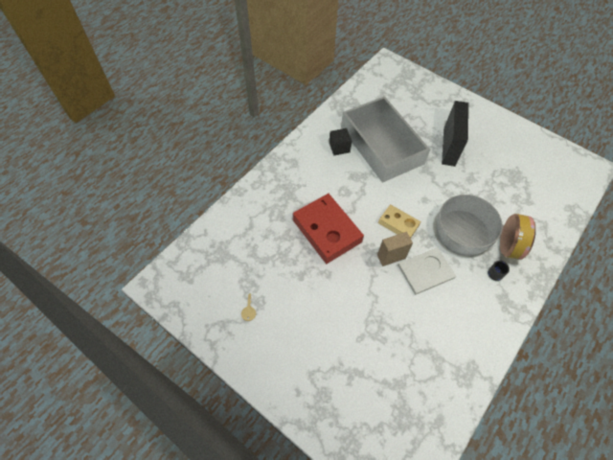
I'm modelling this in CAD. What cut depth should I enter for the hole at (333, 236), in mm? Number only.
13
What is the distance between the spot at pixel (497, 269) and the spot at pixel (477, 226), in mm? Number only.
98
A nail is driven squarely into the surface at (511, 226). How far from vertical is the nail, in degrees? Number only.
89
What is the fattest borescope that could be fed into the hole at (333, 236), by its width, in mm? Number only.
28
